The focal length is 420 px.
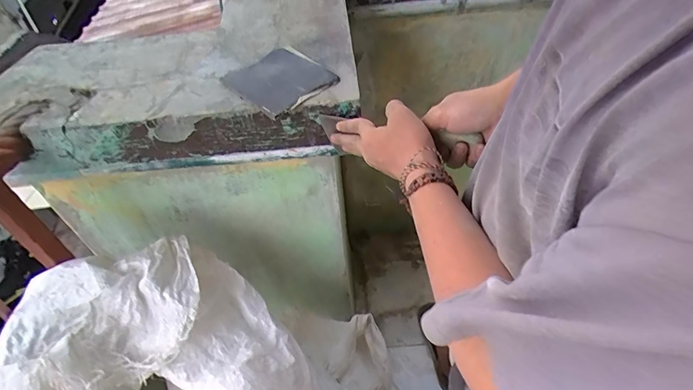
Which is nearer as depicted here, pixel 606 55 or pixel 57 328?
pixel 606 55

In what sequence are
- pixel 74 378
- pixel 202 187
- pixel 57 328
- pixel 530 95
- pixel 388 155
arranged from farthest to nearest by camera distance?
pixel 202 187, pixel 57 328, pixel 74 378, pixel 388 155, pixel 530 95

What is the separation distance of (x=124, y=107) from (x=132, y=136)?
0.141 feet

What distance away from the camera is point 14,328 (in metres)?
0.57

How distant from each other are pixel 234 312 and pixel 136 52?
45.4 cm

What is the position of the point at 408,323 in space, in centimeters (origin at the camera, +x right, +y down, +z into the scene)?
(19.1, 39.7, 128.6)

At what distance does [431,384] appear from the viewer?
46.81 inches

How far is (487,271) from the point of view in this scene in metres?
0.33

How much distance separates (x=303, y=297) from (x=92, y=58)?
0.62 m

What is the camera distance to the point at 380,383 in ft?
2.59

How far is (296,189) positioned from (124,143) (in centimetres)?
26.6

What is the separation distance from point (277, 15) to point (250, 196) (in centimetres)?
32.1

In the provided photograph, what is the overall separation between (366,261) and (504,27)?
0.84m

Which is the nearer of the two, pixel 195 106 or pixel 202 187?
pixel 195 106

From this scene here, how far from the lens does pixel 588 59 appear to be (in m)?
0.18

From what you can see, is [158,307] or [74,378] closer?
[74,378]

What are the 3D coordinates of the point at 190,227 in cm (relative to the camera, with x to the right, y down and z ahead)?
(-28.9, 6.0, 77.2)

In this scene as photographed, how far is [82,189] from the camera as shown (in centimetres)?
66.6

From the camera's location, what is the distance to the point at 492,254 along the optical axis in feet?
1.10

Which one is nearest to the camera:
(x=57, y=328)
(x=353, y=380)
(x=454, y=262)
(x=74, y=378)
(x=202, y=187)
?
(x=454, y=262)

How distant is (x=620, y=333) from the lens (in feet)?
0.36

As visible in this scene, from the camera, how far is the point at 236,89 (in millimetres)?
558

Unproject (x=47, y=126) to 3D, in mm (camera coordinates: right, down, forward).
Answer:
(-386, -89, 538)
